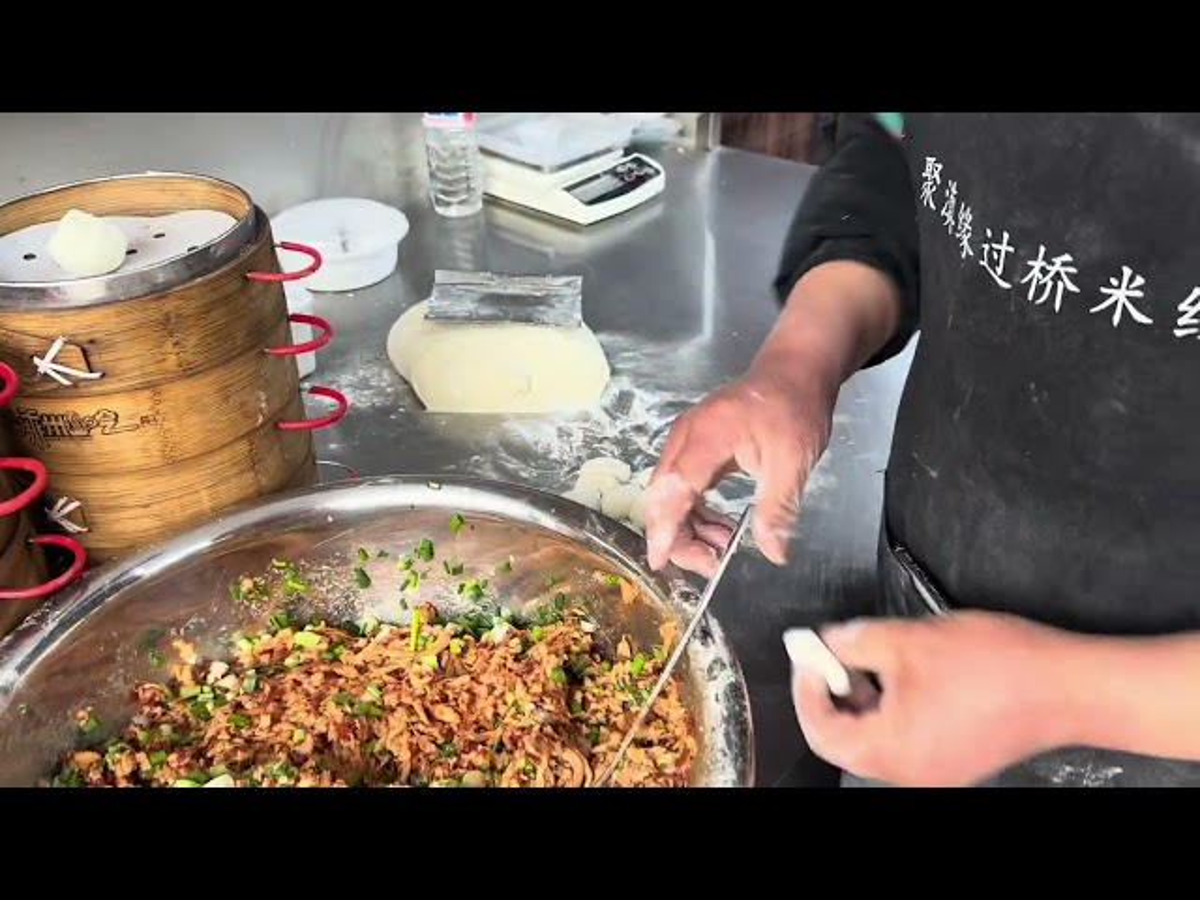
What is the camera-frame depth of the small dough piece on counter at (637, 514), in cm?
133.0
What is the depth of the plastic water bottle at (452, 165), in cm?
216.8
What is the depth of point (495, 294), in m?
1.75
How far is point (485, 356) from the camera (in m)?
1.61
